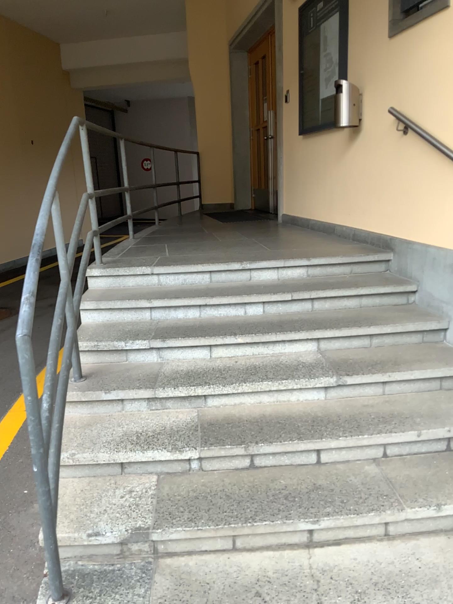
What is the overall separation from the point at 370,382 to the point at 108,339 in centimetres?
145

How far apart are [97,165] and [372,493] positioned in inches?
101

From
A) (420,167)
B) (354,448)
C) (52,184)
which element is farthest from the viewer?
(420,167)

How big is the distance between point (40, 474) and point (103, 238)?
7.55ft

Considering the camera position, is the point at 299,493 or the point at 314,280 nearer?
the point at 299,493

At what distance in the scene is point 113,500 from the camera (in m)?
2.03

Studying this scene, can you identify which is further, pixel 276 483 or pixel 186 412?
pixel 186 412

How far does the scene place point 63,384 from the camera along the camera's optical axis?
6.25 feet

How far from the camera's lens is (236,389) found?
254 centimetres

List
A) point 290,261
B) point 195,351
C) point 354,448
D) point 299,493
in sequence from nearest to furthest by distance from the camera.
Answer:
point 299,493, point 354,448, point 195,351, point 290,261

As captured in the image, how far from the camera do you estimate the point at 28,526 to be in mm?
2234

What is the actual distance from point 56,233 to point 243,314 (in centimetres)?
115

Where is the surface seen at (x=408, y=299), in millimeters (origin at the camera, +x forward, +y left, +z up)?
(3070, -1127, -26)

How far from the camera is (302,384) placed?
253 centimetres

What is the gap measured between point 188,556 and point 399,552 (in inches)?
31.7

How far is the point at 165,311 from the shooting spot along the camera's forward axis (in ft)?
9.88

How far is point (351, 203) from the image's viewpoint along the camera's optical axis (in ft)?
13.0

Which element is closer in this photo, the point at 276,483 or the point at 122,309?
the point at 276,483

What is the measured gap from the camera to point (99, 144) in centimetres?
335

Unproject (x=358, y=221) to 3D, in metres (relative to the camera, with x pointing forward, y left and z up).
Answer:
(3.86, -1.03, 0.57)

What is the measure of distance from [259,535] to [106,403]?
3.28ft

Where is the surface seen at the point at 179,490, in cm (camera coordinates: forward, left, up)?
(208, 19, -82)

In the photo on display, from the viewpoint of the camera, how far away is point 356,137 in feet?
12.5
